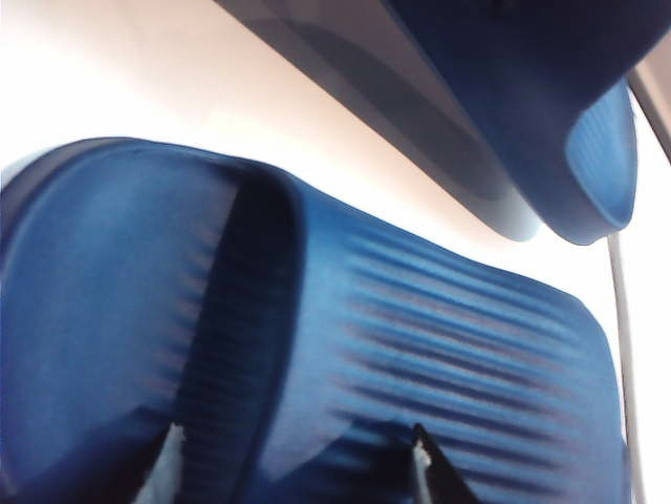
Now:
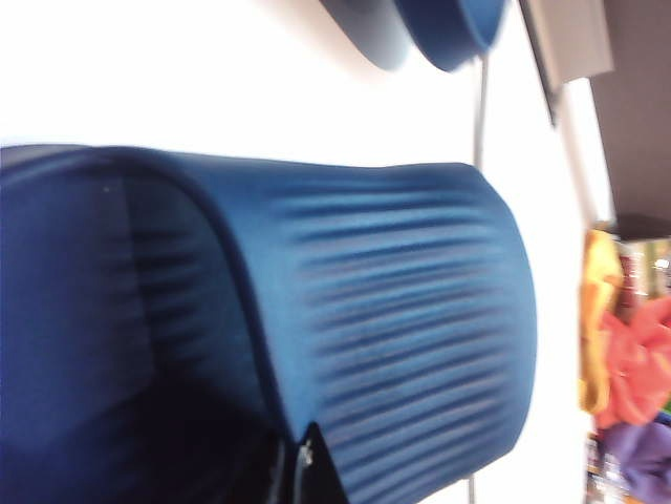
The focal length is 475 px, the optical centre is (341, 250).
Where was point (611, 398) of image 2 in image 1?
out of view
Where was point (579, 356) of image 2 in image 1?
out of view
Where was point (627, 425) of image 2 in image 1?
out of view
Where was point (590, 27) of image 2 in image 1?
out of view
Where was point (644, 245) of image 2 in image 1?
out of view
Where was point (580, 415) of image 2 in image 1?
out of view
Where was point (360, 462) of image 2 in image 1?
out of view
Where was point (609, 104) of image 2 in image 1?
out of view
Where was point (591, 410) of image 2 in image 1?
out of view
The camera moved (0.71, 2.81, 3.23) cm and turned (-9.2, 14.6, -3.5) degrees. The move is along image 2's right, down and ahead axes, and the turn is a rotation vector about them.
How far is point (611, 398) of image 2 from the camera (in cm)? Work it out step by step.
Same point in image 1: out of view, so can't triangulate
Estimated depth ≈ 64.7 cm
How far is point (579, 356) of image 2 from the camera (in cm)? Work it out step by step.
Same point in image 1: out of view, so can't triangulate
Estimated depth ≈ 59.2 cm
